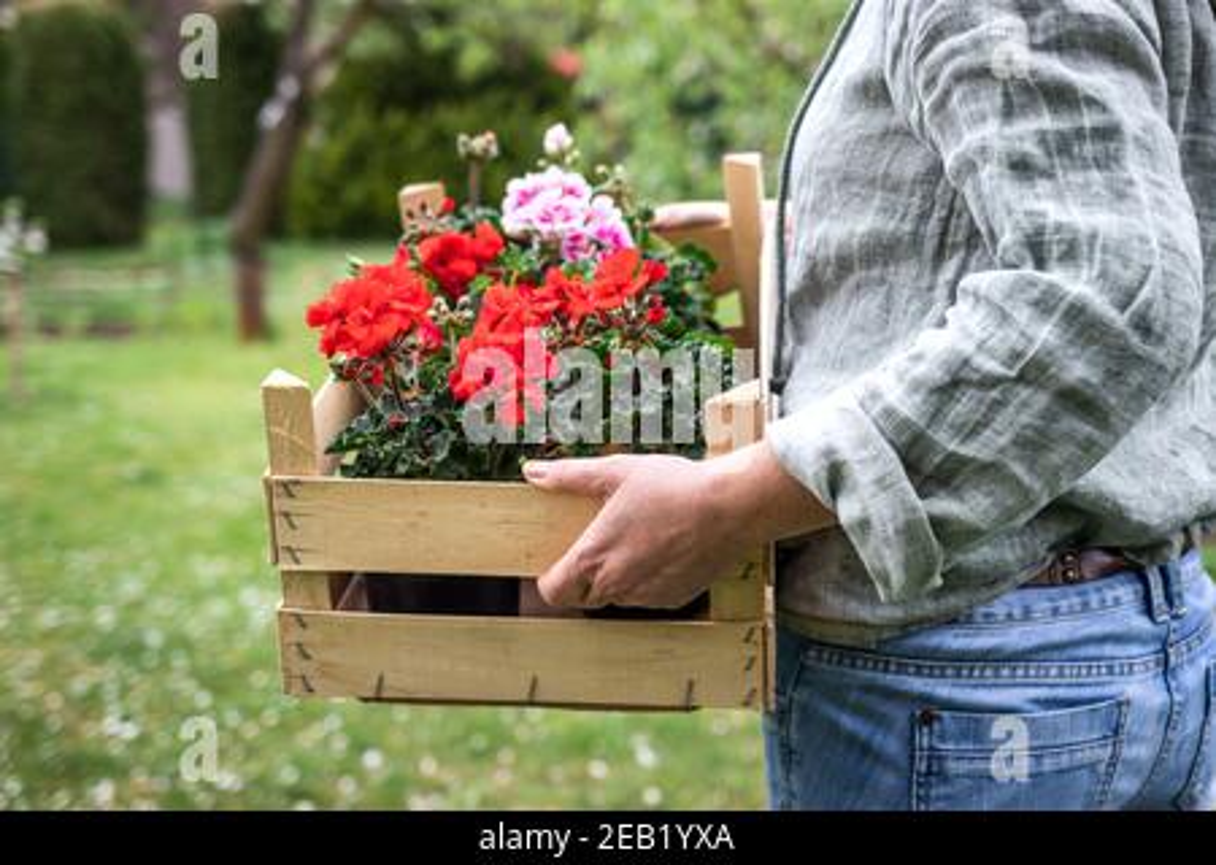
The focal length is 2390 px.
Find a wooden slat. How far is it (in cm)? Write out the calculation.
Position in the image: (522, 663)
Edge pixels: (285, 652), (760, 669)
Size in pixels = √((760 - 285)² + (669 - 652)²) = 475 px
Actual size ≈ 29.9 cm
Depth = focal length · actual size / size in pixels = 2390 · 29.9 / 475 = 150.4 cm
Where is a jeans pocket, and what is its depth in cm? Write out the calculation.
Position in the image: (1017, 758)
Edge pixels: (914, 766), (1120, 750)
Size in pixels = √((1120 - 914)² + (766 - 750)²) = 207 px
Actual size ≈ 12.3 cm
Depth = focal length · actual size / size in pixels = 2390 · 12.3 / 207 = 142.0 cm
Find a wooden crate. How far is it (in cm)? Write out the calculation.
Position in the image: (501, 547)
Edge pixels: (285, 590), (766, 552)
Size in pixels = √((766 - 285)² + (590 - 552)²) = 482 px
Actual size ≈ 30.1 cm
Depth = focal length · actual size / size in pixels = 2390 · 30.1 / 482 = 149.3 cm
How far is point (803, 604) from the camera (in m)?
1.470
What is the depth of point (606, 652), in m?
1.488
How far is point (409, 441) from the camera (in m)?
1.577
